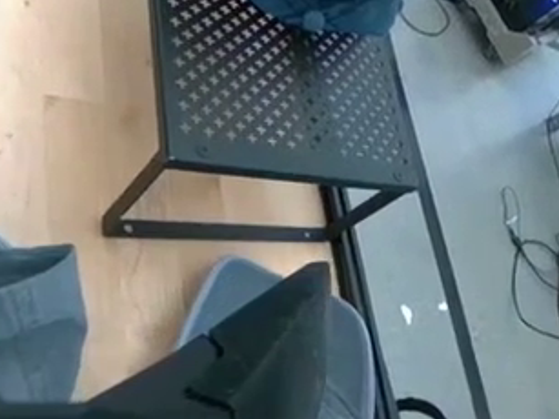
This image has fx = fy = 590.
Query: Find the real distance, not the image one, between the rack at pixel (277,90) and the spot at (556,172). In centimetres, please. It may not be in the frame, in which case answer 'n/a'.
Result: approx. 249.8 cm
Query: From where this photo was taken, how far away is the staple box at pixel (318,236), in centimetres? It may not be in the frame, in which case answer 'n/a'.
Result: n/a
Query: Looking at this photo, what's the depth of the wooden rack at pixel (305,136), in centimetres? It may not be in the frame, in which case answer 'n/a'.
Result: n/a
